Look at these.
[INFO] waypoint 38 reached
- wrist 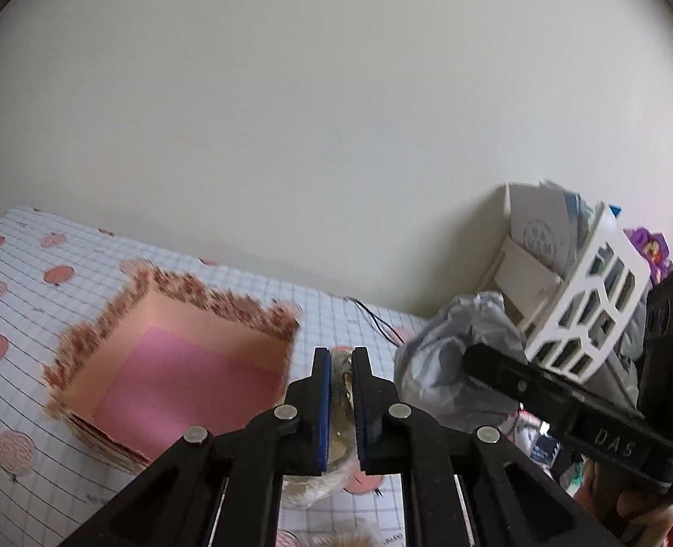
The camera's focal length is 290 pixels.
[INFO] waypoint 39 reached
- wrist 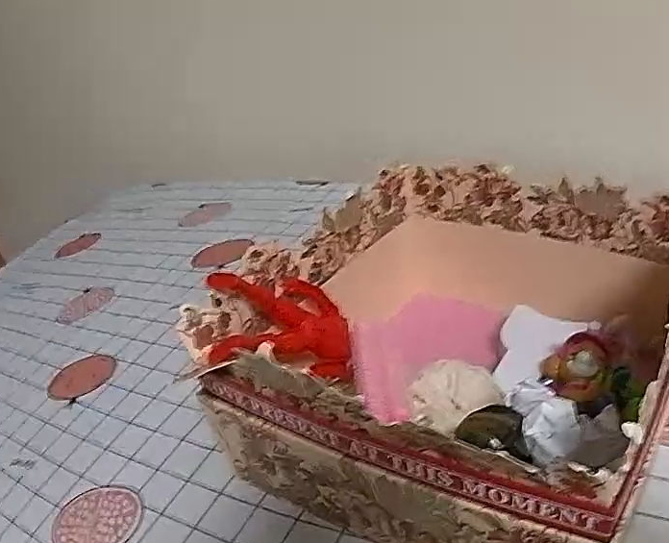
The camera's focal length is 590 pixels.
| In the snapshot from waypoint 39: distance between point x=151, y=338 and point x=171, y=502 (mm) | 208 |
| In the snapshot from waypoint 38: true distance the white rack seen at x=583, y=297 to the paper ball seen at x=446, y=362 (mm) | 526 |
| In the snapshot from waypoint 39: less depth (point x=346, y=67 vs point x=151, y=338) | point x=151, y=338 |
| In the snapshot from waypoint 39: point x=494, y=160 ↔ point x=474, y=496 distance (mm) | 541 |
